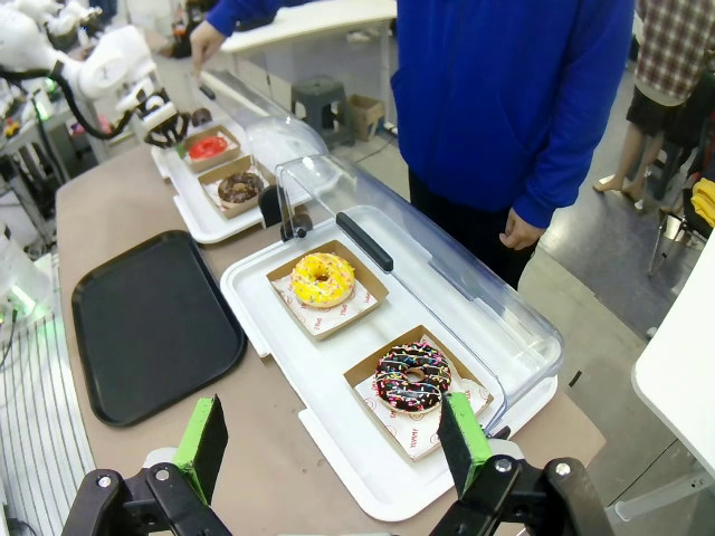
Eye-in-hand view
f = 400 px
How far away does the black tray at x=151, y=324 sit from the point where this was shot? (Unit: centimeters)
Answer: Around 59.0 centimeters.
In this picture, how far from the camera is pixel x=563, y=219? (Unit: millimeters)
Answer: 2017 millimeters from the camera.
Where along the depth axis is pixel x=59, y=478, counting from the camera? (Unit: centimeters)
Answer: 52.0 centimeters or so.
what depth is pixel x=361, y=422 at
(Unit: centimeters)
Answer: The depth is 47.1 centimeters.
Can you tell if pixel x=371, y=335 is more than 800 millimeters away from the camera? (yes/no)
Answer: no
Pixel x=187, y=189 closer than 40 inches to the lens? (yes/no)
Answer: yes
